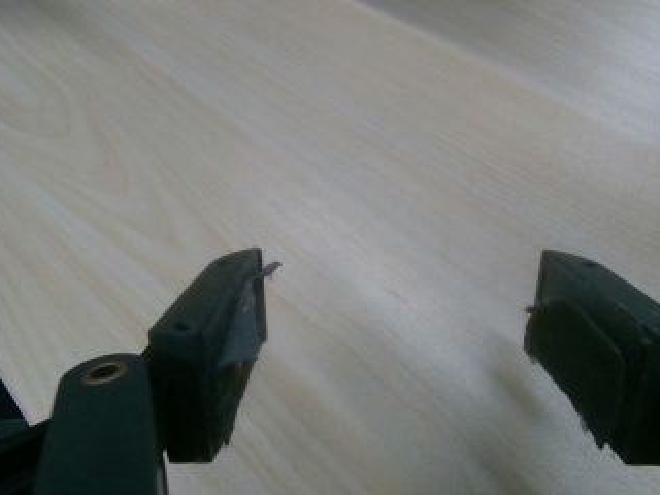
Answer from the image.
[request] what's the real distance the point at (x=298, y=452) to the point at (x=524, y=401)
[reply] 61 millimeters
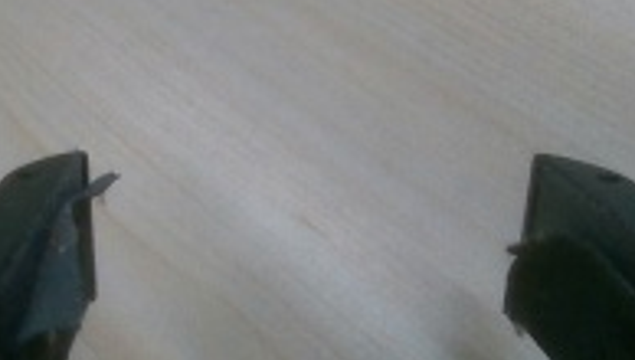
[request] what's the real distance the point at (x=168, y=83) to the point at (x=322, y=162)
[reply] 37 millimeters
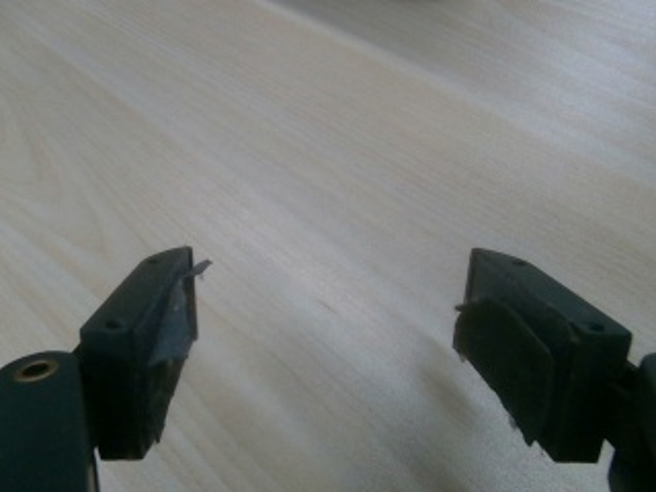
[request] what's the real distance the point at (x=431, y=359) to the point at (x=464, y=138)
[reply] 80 millimeters
